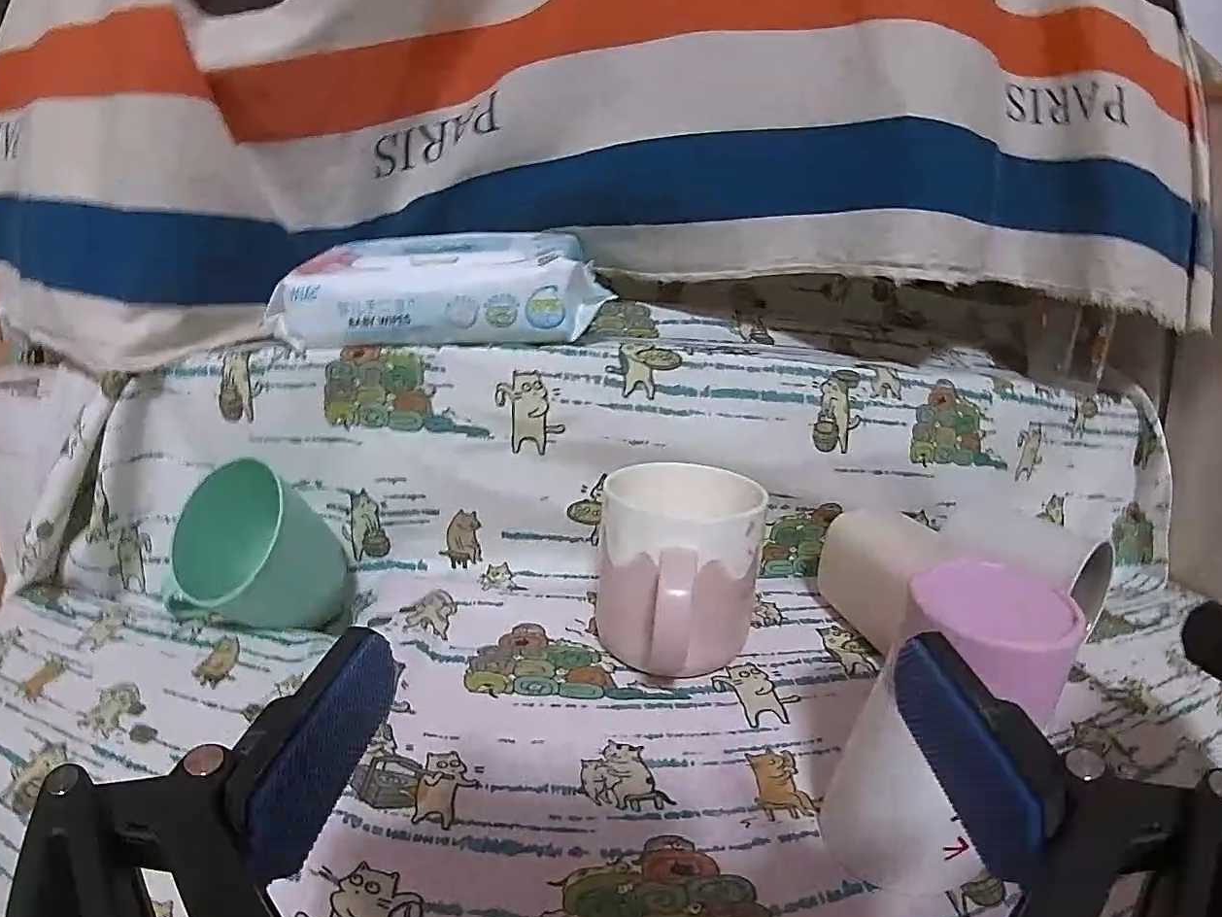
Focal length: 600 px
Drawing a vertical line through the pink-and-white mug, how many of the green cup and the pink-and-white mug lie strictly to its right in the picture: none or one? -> none
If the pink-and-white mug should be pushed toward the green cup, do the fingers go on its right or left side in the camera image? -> right
